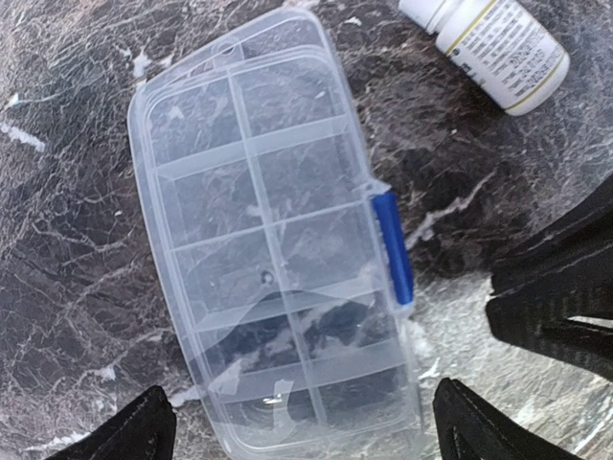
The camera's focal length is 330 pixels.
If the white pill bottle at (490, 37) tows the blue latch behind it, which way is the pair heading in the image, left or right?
Right
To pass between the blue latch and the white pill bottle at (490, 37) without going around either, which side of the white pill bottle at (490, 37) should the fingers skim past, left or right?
Left
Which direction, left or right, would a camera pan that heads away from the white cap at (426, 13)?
Left
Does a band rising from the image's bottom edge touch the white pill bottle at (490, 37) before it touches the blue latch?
No
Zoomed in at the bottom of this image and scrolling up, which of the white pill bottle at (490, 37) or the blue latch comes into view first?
The blue latch
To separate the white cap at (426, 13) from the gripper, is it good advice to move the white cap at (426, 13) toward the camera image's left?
No
